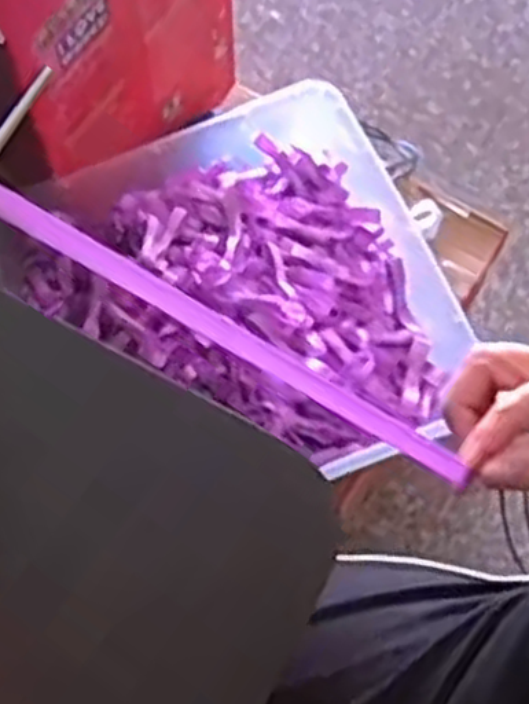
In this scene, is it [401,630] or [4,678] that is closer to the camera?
[4,678]

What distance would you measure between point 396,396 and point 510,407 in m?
0.277

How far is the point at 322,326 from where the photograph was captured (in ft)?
2.338

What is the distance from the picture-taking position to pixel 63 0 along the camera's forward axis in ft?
1.999

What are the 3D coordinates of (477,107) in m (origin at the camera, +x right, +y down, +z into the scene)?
(0.268, -0.308, 1.245)

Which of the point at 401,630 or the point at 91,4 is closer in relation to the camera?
the point at 401,630

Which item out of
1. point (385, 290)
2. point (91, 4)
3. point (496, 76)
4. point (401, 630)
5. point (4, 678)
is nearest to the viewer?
point (4, 678)

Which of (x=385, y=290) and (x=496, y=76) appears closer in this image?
(x=385, y=290)

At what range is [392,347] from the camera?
28.99 inches

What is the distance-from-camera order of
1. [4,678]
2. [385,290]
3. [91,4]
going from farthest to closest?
[385,290] → [91,4] → [4,678]

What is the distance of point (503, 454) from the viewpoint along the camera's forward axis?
43.7cm

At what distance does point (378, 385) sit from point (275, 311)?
0.296 ft

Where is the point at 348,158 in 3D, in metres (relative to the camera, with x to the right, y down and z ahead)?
(0.065, -0.152, 0.767)

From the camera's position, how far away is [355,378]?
691mm

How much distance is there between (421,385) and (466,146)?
598 millimetres

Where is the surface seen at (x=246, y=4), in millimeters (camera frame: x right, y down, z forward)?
(-25, -468, 1306)

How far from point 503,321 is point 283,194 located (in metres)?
0.444

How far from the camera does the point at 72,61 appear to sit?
0.656m

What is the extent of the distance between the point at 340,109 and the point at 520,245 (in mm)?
487

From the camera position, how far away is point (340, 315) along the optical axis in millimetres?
726

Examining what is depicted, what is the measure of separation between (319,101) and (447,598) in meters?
0.415

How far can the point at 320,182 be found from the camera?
0.784 meters

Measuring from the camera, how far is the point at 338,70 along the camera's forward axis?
4.208 feet
